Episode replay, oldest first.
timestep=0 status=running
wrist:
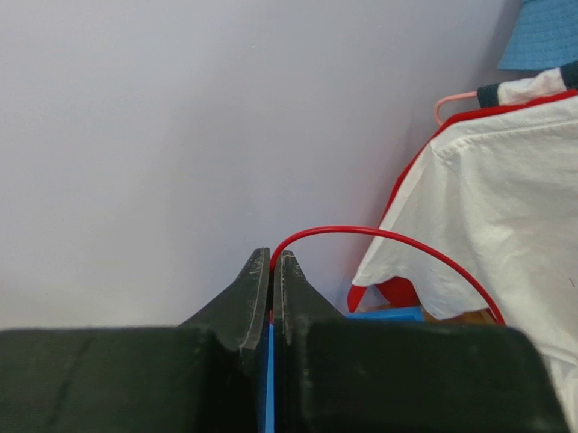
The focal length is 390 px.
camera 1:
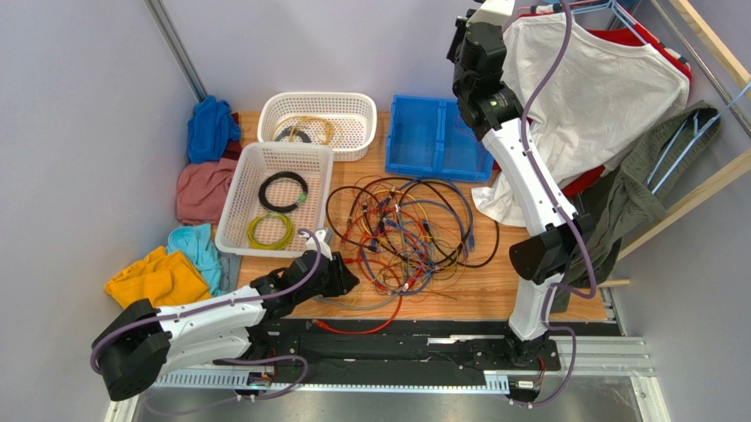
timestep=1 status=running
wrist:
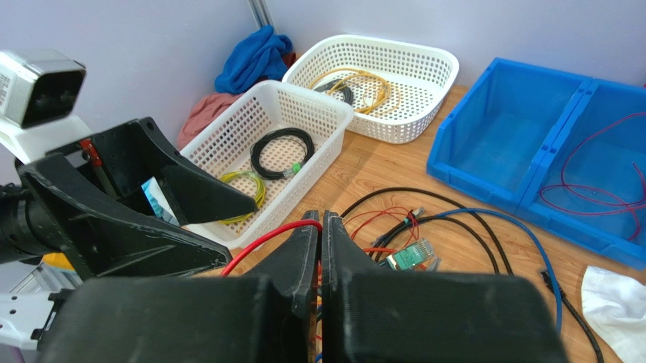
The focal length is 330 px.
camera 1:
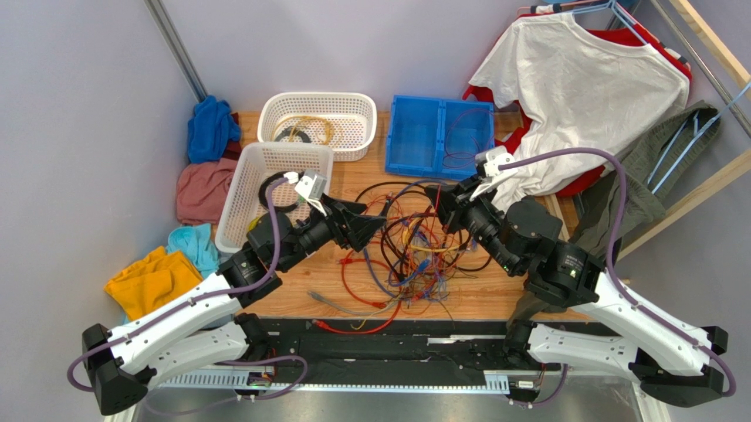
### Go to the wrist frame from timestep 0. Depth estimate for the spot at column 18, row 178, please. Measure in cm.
37.4 cm

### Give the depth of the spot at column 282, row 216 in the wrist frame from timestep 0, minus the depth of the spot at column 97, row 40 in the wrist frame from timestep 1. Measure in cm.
-16.6 cm

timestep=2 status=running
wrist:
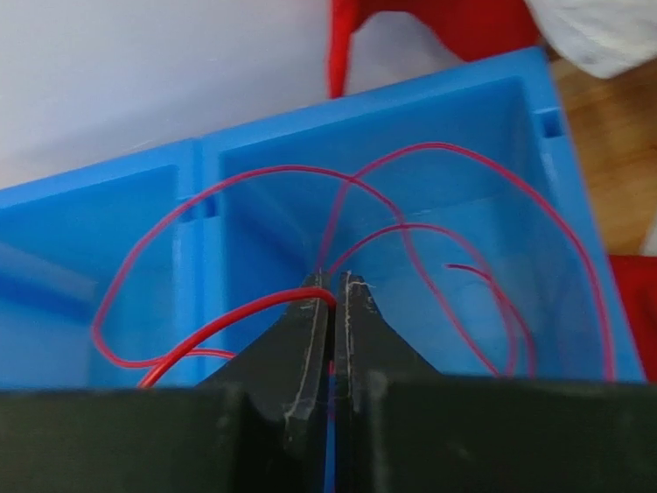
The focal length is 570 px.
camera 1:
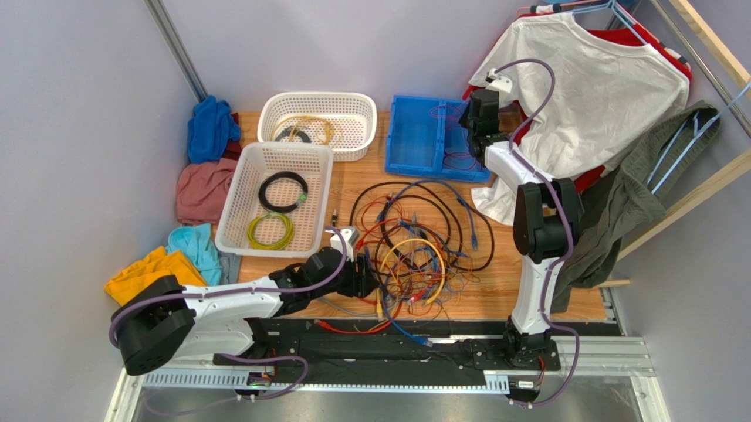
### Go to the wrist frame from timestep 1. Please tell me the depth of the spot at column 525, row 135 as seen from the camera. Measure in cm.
60.3 cm

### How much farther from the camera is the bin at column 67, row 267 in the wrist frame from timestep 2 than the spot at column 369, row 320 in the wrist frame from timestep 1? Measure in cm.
30.8 cm

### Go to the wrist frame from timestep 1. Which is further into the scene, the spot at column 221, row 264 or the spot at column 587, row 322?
the spot at column 587, row 322

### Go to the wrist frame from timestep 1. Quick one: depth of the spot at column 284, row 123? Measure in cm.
76.9 cm

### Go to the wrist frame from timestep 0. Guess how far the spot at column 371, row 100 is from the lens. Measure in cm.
38.0 cm

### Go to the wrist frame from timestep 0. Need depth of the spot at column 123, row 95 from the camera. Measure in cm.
33.6 cm

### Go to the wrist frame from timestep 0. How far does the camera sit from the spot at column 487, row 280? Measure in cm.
39.1 cm

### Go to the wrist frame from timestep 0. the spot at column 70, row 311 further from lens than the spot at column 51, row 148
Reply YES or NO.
YES

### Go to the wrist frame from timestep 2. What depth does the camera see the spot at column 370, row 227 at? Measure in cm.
33.2 cm

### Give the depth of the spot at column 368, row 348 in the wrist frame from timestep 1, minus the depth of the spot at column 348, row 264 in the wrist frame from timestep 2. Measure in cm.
-30.6 cm

